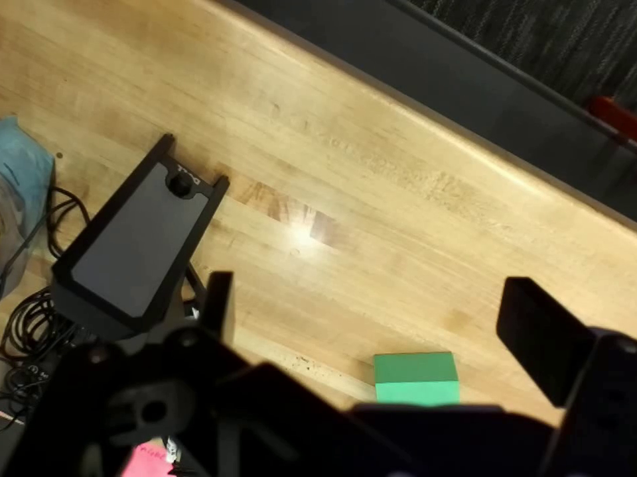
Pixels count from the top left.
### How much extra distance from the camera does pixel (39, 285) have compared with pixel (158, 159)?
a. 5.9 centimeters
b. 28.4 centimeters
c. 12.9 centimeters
c

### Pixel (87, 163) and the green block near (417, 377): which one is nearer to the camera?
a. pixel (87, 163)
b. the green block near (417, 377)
a

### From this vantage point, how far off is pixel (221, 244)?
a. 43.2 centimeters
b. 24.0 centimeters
a

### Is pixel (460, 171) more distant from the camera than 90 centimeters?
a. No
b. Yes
a

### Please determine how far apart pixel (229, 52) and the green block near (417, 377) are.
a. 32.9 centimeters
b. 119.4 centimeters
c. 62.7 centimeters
a

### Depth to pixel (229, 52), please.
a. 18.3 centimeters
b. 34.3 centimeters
b

